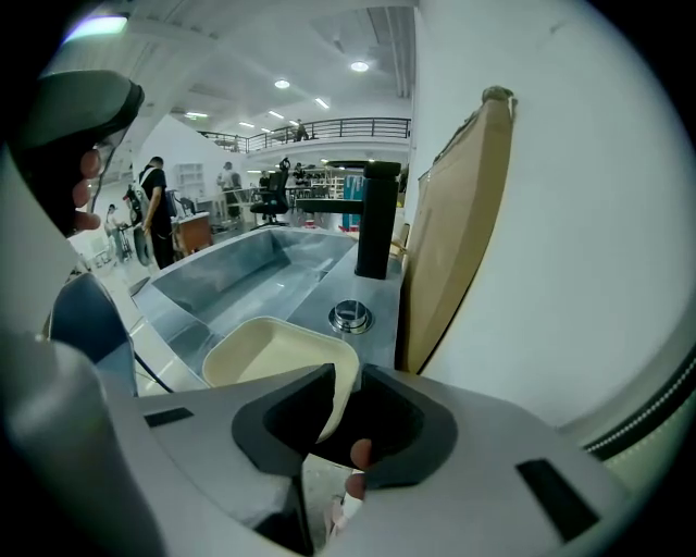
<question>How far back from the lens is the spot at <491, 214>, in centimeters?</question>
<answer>7 cm</answer>
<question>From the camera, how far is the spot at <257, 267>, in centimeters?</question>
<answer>53 cm</answer>
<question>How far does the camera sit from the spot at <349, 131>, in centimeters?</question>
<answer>459 cm</answer>
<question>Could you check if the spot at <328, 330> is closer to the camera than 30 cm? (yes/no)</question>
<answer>Yes</answer>
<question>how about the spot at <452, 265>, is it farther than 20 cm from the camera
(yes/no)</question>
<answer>No</answer>
